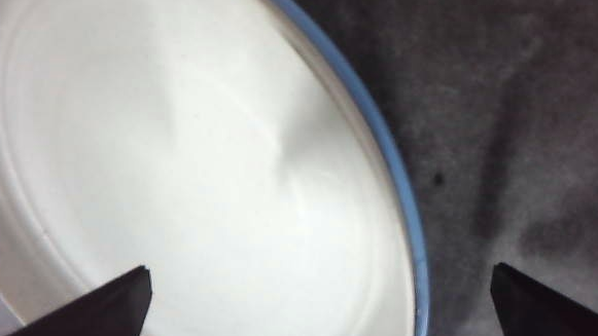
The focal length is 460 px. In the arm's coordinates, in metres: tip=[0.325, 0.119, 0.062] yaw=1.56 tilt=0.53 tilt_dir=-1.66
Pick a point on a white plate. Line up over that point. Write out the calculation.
White plate: pixel (174, 131)
Going straight down, the gripper lands at: (367, 239)
Gap right in the picture ≈ -0.076 m
Gap up in the picture ≈ 0.024 m
Picture right, in the arm's axes = (cos(yaw), sin(yaw)) = (cos(1.56), sin(1.56)) = (0.011, 1.000)
Picture up, in the arm's axes = (-sin(yaw), cos(yaw)) = (-1.000, 0.011)
Move = gap right × picture right + gap up × picture up = -0.076 × (0.011, 1.000) + 0.024 × (-1.000, 0.011) = (-0.025, -0.076) m
Target = tip + move = (0.325, 0.119) + (-0.025, -0.076) = (0.300, 0.043) m
Length of the move = √((-0.025)² + (-0.076)²) = 0.080 m
Already lined up (within 0.02 m)? 0.080 ≥ 0.02, so no
